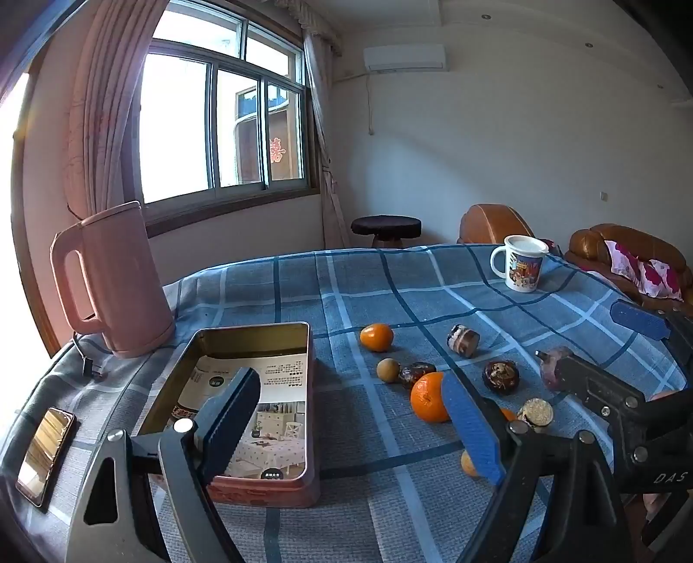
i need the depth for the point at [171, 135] Around 95.2 centimeters.
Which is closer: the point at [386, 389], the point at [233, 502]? The point at [233, 502].
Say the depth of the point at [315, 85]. Around 178.7 centimeters.
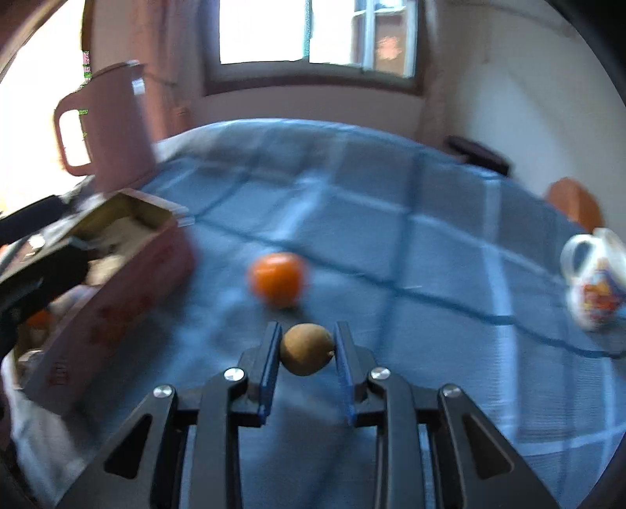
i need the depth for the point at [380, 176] Around 25.8 centimeters.
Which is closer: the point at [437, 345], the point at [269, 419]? The point at [269, 419].
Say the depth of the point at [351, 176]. Around 26.5 centimeters.
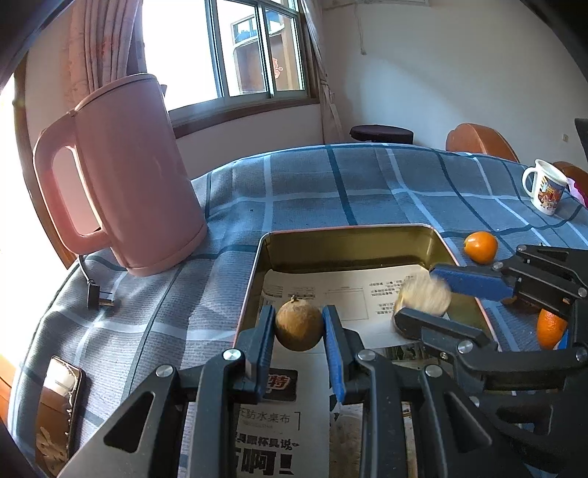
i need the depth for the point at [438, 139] Around 184.3 centimeters.
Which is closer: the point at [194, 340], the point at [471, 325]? The point at [471, 325].
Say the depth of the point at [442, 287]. Around 10.8 centimeters.
